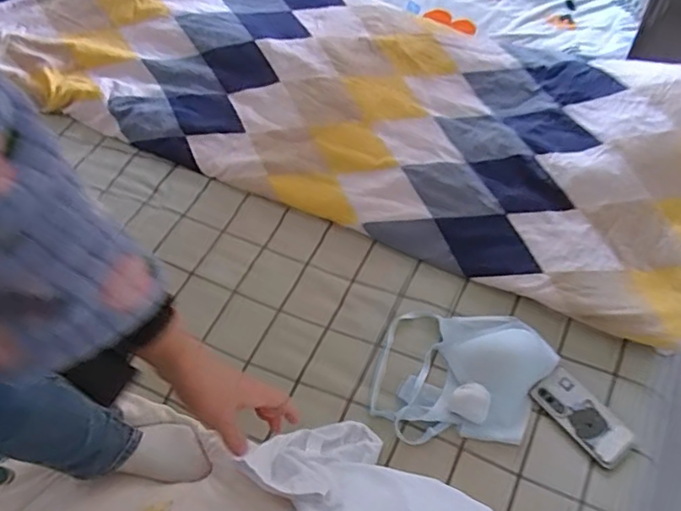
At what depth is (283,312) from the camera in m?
1.060

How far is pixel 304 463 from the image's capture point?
2.678 feet

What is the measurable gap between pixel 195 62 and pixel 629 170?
0.949m

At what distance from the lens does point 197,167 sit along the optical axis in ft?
4.060

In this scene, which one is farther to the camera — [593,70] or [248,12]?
[248,12]

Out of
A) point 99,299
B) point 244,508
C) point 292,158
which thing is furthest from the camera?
point 292,158

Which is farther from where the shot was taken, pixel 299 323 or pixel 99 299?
pixel 299 323

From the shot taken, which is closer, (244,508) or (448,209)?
(244,508)

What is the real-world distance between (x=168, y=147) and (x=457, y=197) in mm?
628

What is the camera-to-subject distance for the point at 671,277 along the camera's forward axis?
0.903 m

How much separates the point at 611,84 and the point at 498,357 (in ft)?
1.941

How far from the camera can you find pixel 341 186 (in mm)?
1107

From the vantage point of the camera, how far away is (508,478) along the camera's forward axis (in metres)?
0.846

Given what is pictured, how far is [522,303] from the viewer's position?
3.251 feet

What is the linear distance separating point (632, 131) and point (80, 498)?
110.3cm

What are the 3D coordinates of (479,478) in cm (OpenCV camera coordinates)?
(21.4, 34.2, 85.1)

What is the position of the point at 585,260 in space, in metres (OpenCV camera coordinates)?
(0.425, 0.008, 0.954)

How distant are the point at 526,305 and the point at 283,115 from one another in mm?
635

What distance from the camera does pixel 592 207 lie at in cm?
98.4

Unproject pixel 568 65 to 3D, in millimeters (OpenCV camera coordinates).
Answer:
(474, -394, 1151)

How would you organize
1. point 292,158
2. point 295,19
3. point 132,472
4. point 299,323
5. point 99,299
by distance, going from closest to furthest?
point 99,299, point 132,472, point 299,323, point 292,158, point 295,19

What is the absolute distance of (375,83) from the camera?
3.976 ft

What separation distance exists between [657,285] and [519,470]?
1.258 ft
